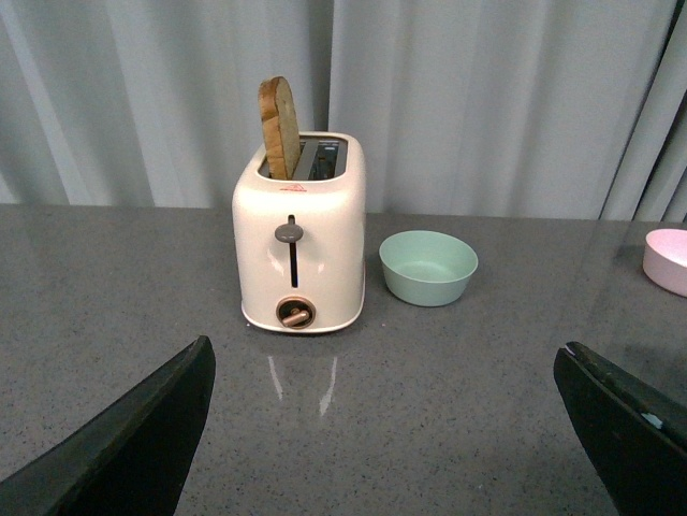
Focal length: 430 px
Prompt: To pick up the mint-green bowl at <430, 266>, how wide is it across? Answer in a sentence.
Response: That'd be about 4.4 in.

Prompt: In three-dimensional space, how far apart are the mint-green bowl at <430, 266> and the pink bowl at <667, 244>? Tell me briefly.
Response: Best guess: 13.9 in.

